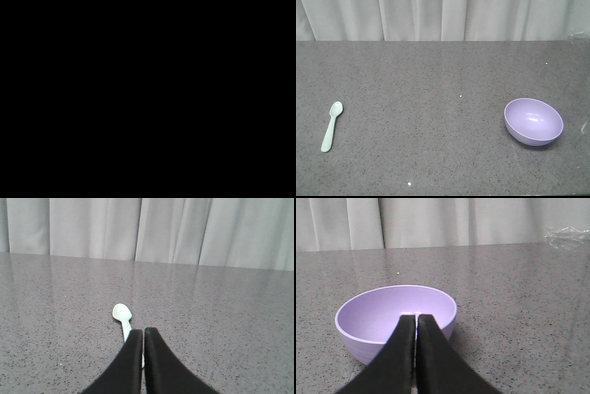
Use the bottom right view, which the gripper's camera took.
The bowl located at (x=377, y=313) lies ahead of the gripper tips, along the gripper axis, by 0.22 metres.
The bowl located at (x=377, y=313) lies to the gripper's left.
